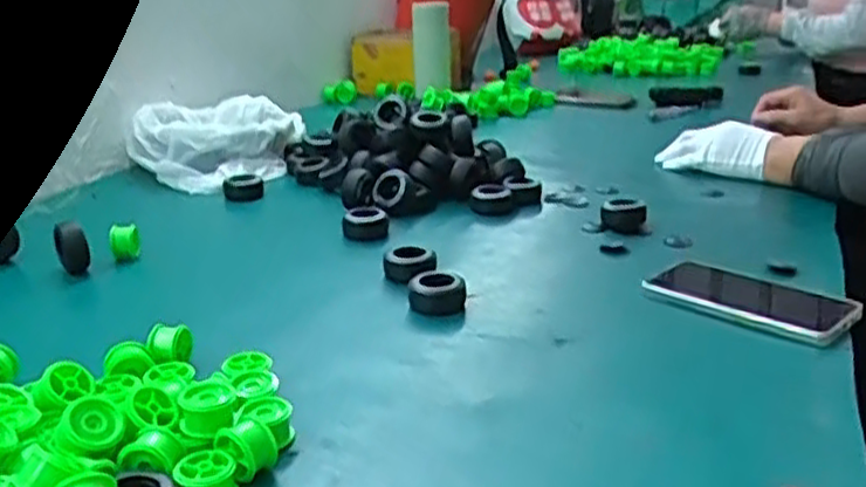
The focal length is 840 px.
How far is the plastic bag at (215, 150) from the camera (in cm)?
124.1
